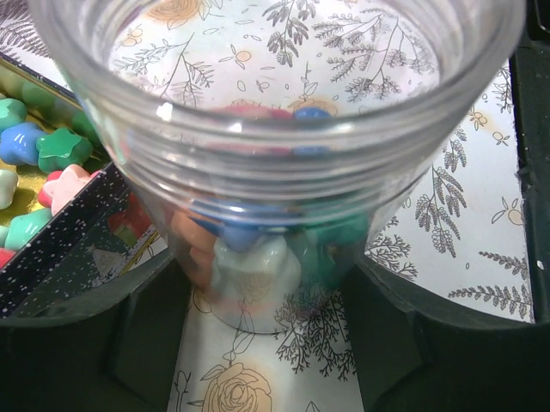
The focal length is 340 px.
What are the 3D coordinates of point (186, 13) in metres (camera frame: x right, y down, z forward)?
(-0.055, -0.133, 0.227)

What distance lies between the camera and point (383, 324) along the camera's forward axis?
3.46 inches

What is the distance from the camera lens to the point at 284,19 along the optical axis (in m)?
0.23

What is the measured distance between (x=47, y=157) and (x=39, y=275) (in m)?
0.07

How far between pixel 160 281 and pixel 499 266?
15.1cm

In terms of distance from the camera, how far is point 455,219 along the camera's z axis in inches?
6.52

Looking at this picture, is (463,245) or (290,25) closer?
(463,245)

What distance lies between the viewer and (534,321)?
0.14 metres

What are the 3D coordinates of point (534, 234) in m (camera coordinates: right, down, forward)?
(0.132, 0.013, 0.165)

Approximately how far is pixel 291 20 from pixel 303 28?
1.2 centimetres

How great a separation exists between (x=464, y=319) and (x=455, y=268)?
0.330 feet

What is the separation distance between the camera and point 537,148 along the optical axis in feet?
0.62

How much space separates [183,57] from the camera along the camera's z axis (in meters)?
0.21

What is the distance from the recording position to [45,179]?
0.17 meters

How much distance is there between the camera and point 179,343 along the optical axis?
12.8 centimetres

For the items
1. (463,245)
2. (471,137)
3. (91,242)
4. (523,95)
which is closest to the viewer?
(91,242)

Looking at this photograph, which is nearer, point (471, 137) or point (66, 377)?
point (66, 377)
